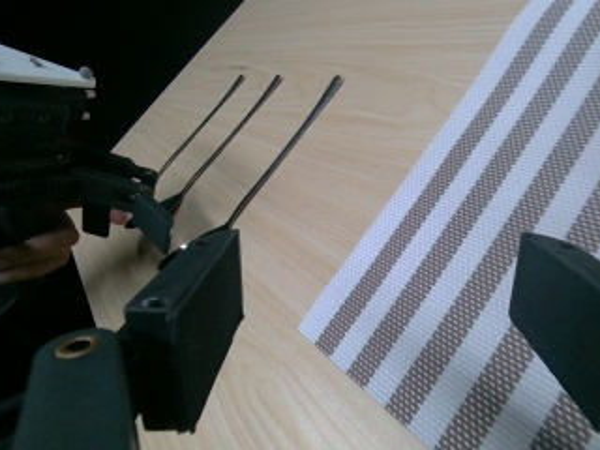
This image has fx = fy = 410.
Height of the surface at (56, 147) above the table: 0.096 m
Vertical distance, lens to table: 0.140 m
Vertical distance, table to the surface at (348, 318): 0.000 m
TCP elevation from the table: 0.059 m
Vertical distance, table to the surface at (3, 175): 0.108 m
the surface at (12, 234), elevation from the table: 0.080 m
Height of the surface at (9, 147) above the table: 0.114 m
